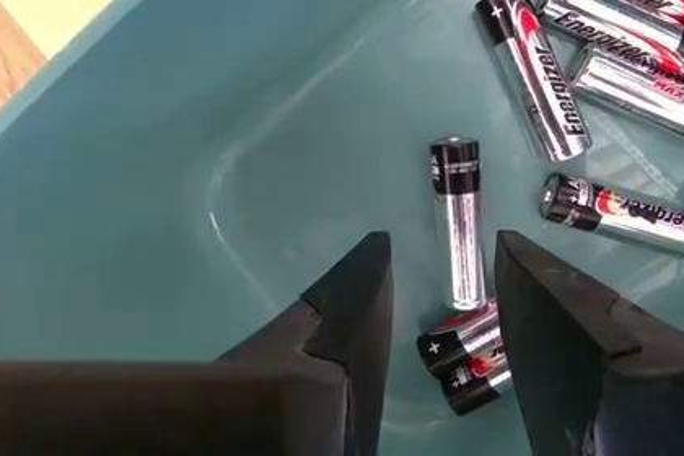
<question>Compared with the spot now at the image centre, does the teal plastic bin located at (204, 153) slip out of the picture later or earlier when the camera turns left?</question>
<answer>later</answer>
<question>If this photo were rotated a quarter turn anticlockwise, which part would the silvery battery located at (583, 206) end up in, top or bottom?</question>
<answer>top</answer>
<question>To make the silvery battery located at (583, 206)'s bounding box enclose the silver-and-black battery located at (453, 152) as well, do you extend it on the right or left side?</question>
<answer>left</answer>
